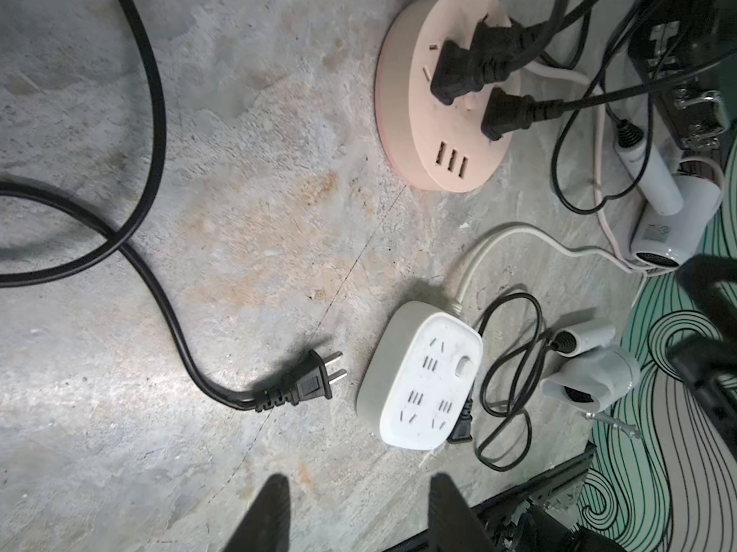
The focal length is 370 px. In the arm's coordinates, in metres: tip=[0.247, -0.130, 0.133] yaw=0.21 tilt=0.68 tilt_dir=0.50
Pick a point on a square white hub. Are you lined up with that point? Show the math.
Square white hub: pixel (421, 380)
Going straight down, the gripper lands at: (205, 322)
Error right in the picture ≈ 0.133 m
Error up in the picture ≈ -0.067 m
Picture right, in the arm's axes = (cos(yaw), sin(yaw)) = (cos(0.21), sin(0.21)) = (0.978, 0.208)
Picture up, in the arm's axes = (-sin(yaw), cos(yaw)) = (-0.208, 0.978)
Move = error right × picture right + error up × picture up = 0.133 × (0.978, 0.208) + (-0.067) × (-0.208, 0.978) = (0.144, -0.038) m
New position = tip + move = (0.247, -0.130) + (0.144, -0.038) = (0.391, -0.168) m
Distance to move = √(0.144² + (-0.038)²) = 0.149 m
Lined up (within 0.02 m)? 0.149 ≥ 0.02, so no
